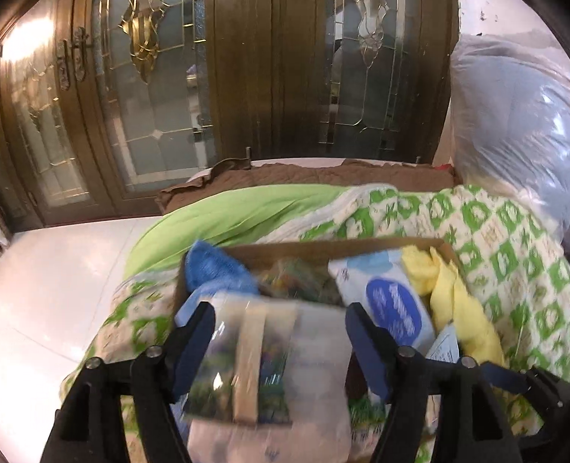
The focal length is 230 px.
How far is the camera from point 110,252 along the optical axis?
849 millimetres

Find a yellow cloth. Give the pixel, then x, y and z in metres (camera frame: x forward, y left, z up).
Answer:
[454, 291], at (0.169, -0.161, -0.053)

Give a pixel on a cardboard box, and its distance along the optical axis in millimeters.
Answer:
[282,249], 213 millimeters

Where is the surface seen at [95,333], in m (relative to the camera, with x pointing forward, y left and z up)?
(0.560, 0.680, -0.354)

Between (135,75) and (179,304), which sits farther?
(135,75)

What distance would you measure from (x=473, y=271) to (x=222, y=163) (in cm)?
44.5

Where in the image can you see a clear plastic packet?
(267,366)

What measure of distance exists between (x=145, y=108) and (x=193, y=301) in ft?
3.109

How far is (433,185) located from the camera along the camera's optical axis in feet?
1.387

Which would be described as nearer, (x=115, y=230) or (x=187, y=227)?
(x=187, y=227)

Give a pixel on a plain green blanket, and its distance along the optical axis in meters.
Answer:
(237,216), 0.239 meters

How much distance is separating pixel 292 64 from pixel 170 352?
88.1cm

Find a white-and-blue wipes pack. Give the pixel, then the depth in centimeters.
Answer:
[390,306], 17.0 centimeters

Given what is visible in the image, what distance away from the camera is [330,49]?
2.055 ft

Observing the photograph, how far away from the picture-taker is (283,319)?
0.150 meters

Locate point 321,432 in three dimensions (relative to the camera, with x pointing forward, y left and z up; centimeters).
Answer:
(11.0, -2.6, -13.5)

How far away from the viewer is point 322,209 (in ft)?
0.816

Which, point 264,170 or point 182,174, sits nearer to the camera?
point 264,170

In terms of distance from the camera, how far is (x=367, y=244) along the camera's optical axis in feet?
0.712

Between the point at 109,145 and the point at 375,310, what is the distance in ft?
3.894

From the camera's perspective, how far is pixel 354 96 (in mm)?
751

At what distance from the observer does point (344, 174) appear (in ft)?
1.395

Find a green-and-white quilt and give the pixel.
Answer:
(507,261)
